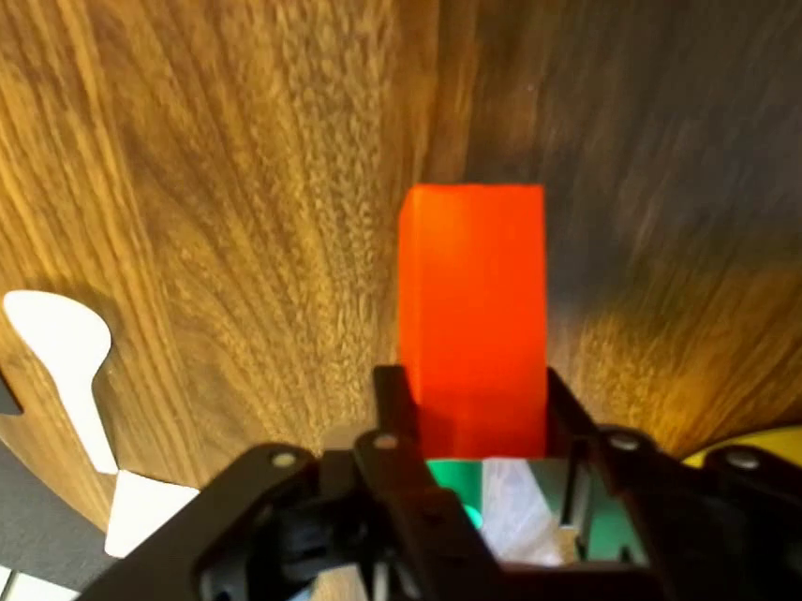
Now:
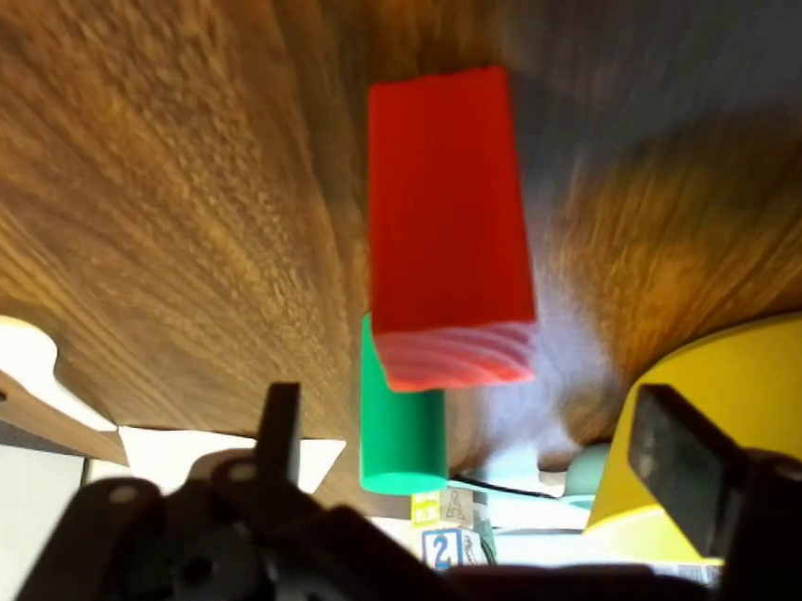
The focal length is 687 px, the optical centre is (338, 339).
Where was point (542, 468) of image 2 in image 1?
hidden
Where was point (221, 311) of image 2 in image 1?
[279, 334]
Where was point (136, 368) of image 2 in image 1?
[169, 394]
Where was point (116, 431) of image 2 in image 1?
[115, 475]
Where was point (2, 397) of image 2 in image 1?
[19, 410]
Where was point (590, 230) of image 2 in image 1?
[642, 296]
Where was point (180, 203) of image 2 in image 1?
[289, 202]
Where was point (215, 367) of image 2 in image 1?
[247, 405]
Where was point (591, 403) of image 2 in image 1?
hidden
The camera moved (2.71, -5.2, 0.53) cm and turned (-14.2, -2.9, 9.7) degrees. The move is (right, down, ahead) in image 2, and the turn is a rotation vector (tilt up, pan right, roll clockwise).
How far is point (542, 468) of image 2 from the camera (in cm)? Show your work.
Match in image 1: hidden, so can't triangulate
Depth by eye: about 43.8 cm
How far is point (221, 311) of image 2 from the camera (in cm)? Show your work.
Match in image 1: (279, 334)
Lens distortion: small
Corrected for the turn = (279, 334) rotated by (14.2, 2.9, -9.7) degrees = (298, 168)
Shift in y = 168 - 311 = -143 px
Pixels from centre = 168 - 339 = -171 px
Depth = (focal length * move down - pixels from centre * move ahead) / shift = (687 * (-5.2) - (-171) * 0.53) / (-143) = (-3572.4 - (-90.63)) / (-143) = -3481.77 / (-143) = 24.3 cm
